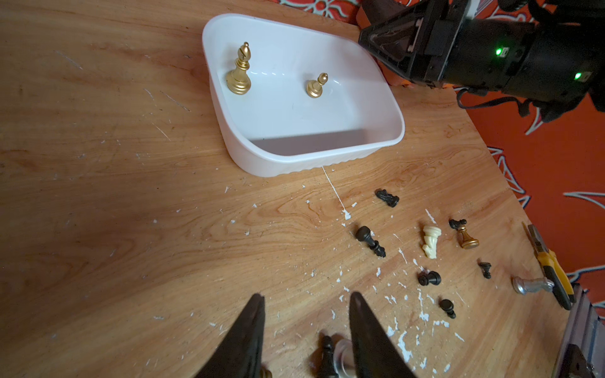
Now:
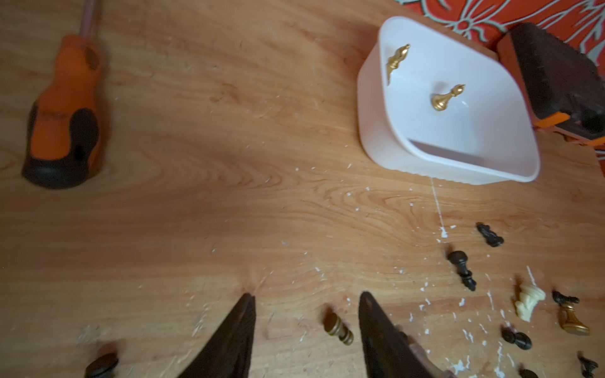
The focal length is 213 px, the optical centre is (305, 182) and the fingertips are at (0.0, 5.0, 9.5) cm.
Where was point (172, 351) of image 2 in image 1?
out of view
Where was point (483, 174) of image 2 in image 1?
[356, 152]
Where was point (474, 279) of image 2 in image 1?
[382, 246]
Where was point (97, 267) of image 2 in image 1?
out of view
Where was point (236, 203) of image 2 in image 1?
[67, 303]
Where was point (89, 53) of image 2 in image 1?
out of view
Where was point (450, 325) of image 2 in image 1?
[372, 299]
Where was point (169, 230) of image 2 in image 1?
out of view
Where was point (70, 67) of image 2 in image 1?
out of view
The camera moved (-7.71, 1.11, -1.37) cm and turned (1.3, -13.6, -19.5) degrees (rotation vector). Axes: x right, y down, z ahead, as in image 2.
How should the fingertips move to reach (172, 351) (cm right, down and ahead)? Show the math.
Same point in image 1: out of view, so can't triangulate
Estimated depth ~ 14.9 cm
Right of the camera ~ -9.4 cm
Down from the camera ~ 11.1 cm
Offset = (right, down, depth) - fingertips = (-9.4, 11.1, 14.9) - (0.0, 5.0, 9.5) = (-9.4, 6.1, 5.4) cm
Would the fingertips close on that exact spot? no
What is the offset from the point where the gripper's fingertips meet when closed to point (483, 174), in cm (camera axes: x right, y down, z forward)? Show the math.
Same point in image 1: (356, 152)
Lens distortion: small
Without the rotation = (356, 152) rotated by (-1.3, 13.6, 19.5) degrees = (420, 184)
Shift in x = 420 - 483 = -63 px
Pixels from centre = 420 - 305 = 115 px
Depth = (focal length * move right - pixels from centre * move ahead) / shift = (213 * (-7.71) - 115 * (-1.37)) / (-63) = (-1642.23 - (-157.55)) / (-63) = -1484.68 / (-63) = 23.6 cm
Right of the camera = (x - centre x) * depth / focal length = (483 - 305) * 23.6 / 213 = 19.7 cm
Down from the camera = (y - centre y) * depth / focal length = (174 - 182) * 23.6 / 213 = -0.9 cm
Offset = (right, down, depth) - fingertips = (19.7, -0.9, 23.6) - (0.0, 5.0, 9.5) = (19.7, -5.9, 14.1) cm
Would the fingertips close on that exact spot? no
